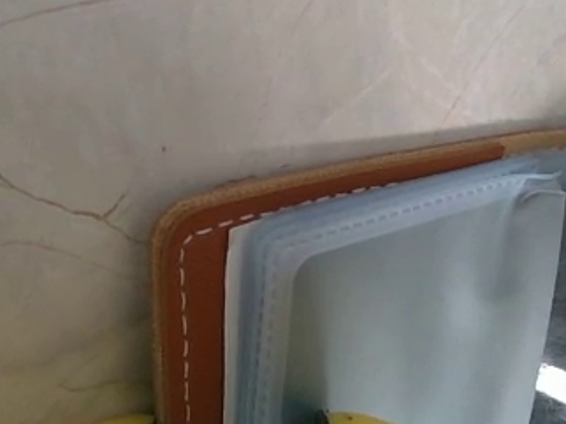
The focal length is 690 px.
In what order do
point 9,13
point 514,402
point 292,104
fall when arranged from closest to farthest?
point 9,13, point 292,104, point 514,402

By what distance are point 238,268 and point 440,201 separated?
32 mm

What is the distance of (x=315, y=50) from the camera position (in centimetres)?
8.2

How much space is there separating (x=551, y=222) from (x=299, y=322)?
0.046 metres

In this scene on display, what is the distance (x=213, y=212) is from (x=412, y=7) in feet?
0.122

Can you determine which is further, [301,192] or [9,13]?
[301,192]

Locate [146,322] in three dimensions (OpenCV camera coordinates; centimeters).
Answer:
(-1.7, 1.3, 8.4)

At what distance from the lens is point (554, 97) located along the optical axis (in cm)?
11.3

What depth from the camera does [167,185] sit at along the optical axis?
3.08 inches

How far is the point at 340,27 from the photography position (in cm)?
8.3

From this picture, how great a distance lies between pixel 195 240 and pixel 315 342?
0.022m

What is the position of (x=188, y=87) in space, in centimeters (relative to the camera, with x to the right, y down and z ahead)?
(-1.0, -1.4, 7.5)

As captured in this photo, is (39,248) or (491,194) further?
(491,194)

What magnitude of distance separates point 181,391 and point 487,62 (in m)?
0.062

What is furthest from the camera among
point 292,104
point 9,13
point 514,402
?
point 514,402

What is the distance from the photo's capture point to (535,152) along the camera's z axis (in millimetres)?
111

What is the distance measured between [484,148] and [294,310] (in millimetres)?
40

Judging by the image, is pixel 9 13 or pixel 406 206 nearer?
pixel 9 13

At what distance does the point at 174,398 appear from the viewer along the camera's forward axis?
0.273 ft

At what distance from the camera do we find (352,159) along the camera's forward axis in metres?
0.093

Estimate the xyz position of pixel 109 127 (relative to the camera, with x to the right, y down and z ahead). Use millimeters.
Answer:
(-18, -9, 71)

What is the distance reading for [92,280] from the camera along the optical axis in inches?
3.05

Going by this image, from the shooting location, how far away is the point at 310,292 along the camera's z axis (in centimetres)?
8.6
